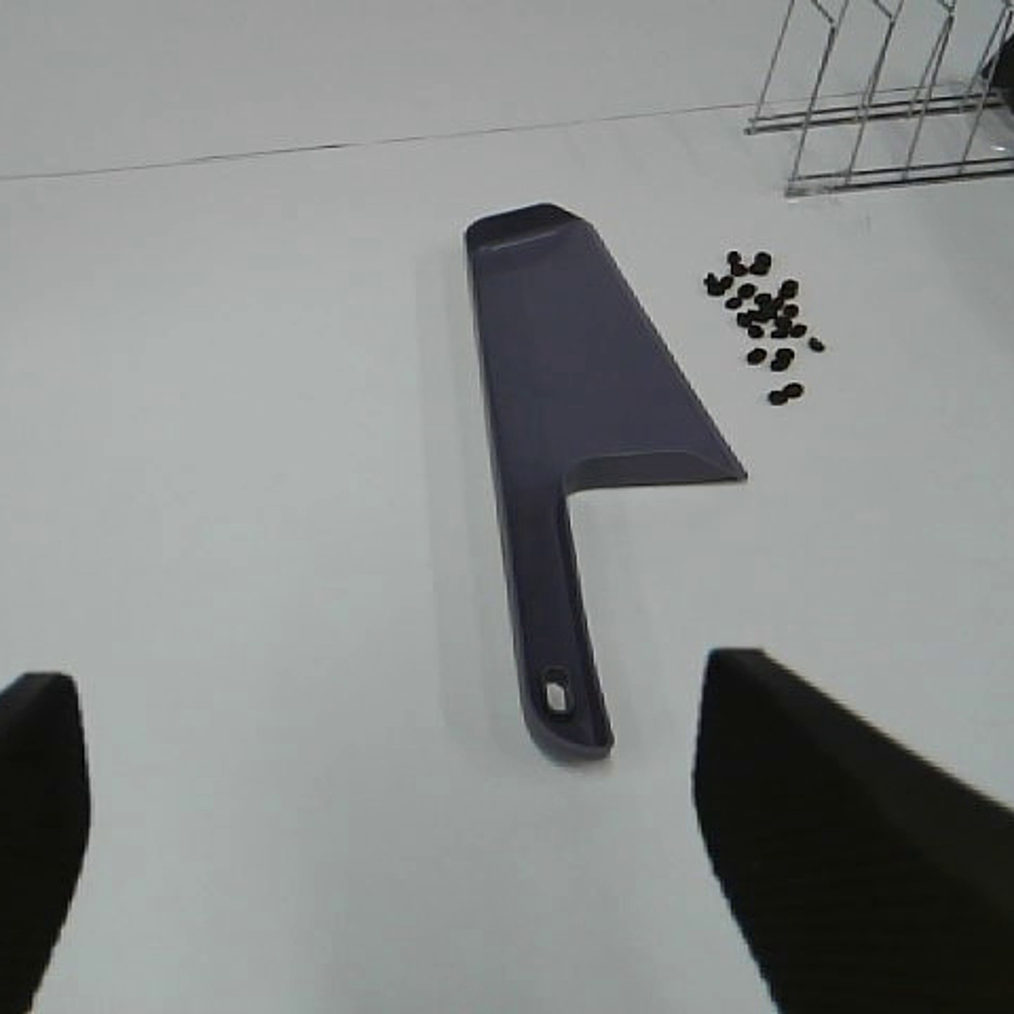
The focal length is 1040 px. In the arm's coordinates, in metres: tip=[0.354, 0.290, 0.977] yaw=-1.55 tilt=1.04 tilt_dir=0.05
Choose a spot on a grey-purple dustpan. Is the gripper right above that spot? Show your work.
Grey-purple dustpan: pixel (575, 425)
Going straight down, the gripper lands: below the picture
Offset right in the picture ≈ 0.085 m
Offset up in the picture ≈ 0.258 m
Picture right, in the arm's axes = (cos(yaw), sin(yaw)) = (cos(-1.55), sin(-1.55)) = (0.021, -1.000)
Picture up, in the arm's axes = (-sin(yaw), cos(yaw)) = (1.000, 0.021)
Move = offset right × picture right + offset up × picture up = 0.085 × (0.021, -1.000) + 0.258 × (1.000, 0.021) = (0.260, -0.080) m
Target = tip + move = (0.354, 0.290) + (0.260, -0.080) = (0.614, 0.210) m
Distance to move = √(0.260² + (-0.080)²) = 0.272 m
Lined up (within 0.02 m)? 0.272 ≥ 0.02, so no
